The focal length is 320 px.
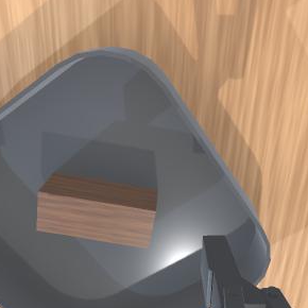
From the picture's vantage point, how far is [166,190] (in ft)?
0.65

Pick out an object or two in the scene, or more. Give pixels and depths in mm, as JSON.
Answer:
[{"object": "tray", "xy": [100, 142], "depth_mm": 189}, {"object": "block", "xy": [97, 209], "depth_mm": 177}]

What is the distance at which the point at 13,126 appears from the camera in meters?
0.19

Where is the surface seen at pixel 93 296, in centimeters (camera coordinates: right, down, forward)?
(-4.4, 10.4, 23.5)

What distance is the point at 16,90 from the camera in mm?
183

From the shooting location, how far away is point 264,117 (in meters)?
0.18

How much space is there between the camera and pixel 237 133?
185 millimetres

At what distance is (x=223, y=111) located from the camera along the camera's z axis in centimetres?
18.0

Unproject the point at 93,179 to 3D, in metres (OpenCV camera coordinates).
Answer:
(-0.037, 0.016, 0.197)

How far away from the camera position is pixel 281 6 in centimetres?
15.8

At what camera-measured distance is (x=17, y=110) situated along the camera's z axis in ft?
0.60
